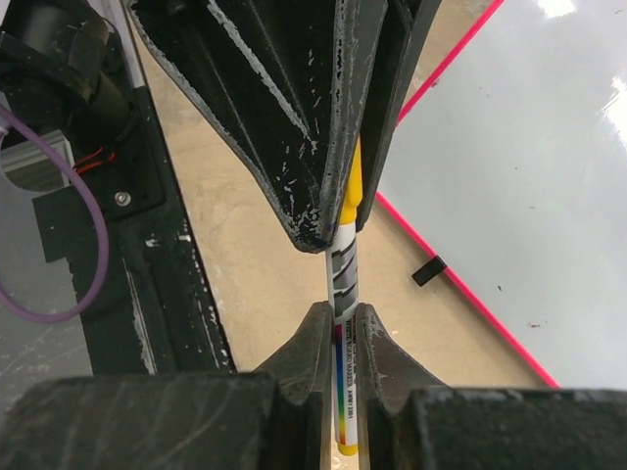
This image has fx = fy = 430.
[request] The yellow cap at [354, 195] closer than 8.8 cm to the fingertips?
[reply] Yes.
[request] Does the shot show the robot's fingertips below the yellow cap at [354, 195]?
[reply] Yes.
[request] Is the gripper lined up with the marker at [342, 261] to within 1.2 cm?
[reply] No.
